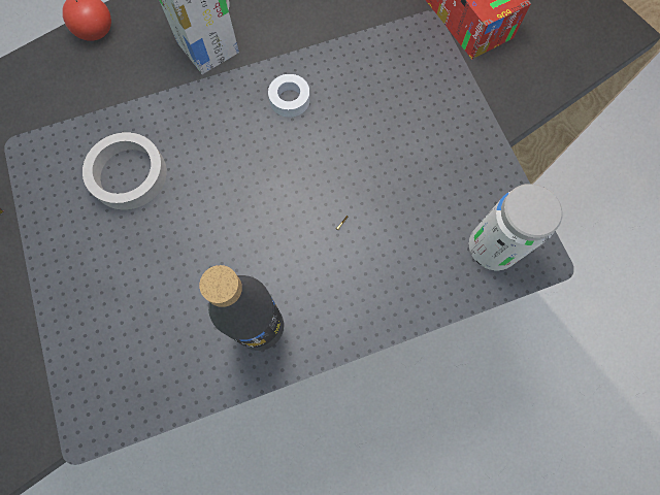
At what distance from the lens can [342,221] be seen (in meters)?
0.63

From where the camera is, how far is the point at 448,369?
1.47m

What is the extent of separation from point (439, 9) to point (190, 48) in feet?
1.21

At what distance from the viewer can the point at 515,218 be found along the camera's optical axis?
0.50 meters

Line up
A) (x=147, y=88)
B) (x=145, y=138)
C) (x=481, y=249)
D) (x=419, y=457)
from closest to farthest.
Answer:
(x=481, y=249)
(x=145, y=138)
(x=147, y=88)
(x=419, y=457)

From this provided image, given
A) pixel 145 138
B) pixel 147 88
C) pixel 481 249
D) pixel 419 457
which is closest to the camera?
pixel 481 249

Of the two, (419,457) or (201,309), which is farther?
(419,457)

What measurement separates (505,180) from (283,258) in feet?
1.04

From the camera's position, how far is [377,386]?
4.763ft

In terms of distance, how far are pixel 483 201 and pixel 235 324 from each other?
38.0 centimetres

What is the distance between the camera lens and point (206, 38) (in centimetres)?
65.3

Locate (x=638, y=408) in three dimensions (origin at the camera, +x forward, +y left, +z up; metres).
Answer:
(1.435, -0.914, -0.478)

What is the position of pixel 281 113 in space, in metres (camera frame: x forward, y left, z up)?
(0.679, 0.069, 0.187)

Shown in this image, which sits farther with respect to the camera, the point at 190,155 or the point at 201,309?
the point at 190,155

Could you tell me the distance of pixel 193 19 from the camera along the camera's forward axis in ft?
2.01

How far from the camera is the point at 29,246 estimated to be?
24.61 inches

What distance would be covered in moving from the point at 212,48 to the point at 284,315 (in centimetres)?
38.3

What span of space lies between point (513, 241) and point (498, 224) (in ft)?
0.08

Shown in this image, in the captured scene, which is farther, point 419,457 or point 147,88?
point 419,457

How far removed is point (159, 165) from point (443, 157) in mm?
381

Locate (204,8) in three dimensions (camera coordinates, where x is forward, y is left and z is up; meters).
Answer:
(0.611, 0.158, 0.301)

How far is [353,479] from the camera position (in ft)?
4.52

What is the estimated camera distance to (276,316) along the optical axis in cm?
51.4
